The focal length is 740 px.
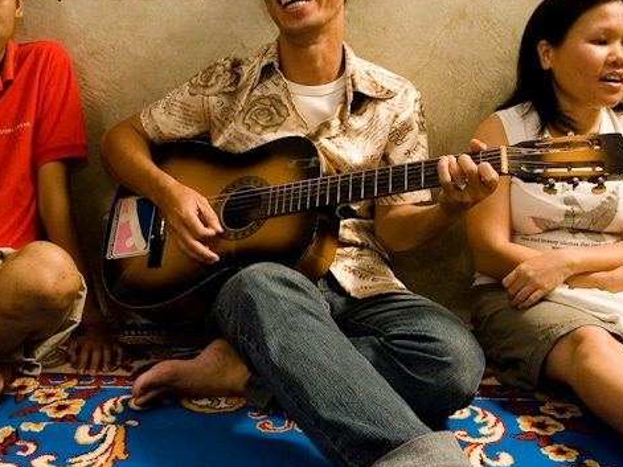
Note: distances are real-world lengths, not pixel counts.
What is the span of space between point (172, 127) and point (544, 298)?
3.33 feet

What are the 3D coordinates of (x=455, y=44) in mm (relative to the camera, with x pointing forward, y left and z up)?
(2248, -411, 552)

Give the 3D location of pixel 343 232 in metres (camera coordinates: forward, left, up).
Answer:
(1.83, -0.07, 0.00)

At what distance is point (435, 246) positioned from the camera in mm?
2330

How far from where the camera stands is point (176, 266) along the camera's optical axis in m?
1.74

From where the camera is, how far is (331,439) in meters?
1.28

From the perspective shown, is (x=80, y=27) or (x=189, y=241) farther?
(x=80, y=27)

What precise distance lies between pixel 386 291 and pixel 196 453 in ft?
1.96

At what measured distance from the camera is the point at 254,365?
143cm

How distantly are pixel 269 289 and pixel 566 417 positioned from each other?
763 mm

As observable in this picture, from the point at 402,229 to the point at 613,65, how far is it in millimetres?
652

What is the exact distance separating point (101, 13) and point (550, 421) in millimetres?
1652

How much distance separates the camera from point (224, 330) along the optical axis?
1.48 m

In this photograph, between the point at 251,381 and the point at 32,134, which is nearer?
the point at 251,381

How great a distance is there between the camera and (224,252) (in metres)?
1.70

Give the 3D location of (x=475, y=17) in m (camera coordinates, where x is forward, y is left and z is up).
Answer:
(2.23, -0.46, 0.62)

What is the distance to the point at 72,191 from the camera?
2.26 meters

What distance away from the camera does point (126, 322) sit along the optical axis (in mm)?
2271

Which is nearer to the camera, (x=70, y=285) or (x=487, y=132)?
(x=70, y=285)

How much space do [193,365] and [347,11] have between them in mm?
1168

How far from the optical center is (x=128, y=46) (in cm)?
221
